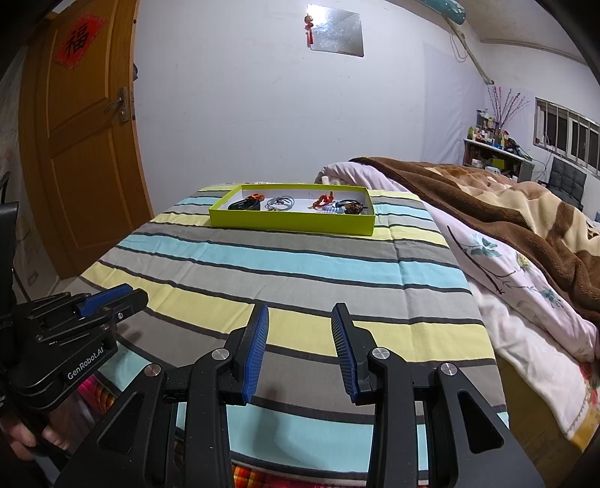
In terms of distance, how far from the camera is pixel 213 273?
280 millimetres

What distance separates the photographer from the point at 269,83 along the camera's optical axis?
1101mm

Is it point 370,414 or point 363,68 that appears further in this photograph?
point 363,68

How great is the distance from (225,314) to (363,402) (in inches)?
7.21

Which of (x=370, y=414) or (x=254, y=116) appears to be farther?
(x=254, y=116)

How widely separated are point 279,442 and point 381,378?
103 mm

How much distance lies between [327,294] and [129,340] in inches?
8.70

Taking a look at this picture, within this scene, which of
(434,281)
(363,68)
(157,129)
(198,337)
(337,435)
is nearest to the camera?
(337,435)

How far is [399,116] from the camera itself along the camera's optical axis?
4.669ft

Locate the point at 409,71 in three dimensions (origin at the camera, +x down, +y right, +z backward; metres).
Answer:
(-1.408, 0.871, -1.231)

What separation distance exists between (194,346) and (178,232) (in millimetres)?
259

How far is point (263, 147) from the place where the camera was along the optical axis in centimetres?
131.1

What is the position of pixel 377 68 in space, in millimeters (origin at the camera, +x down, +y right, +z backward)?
(-1305, 565, -1178)

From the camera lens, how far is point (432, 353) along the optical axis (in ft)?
0.546

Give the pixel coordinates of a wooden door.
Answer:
(82, 149)

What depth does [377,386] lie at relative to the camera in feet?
0.218

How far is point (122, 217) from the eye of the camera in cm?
95.2

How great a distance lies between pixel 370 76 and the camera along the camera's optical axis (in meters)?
1.205
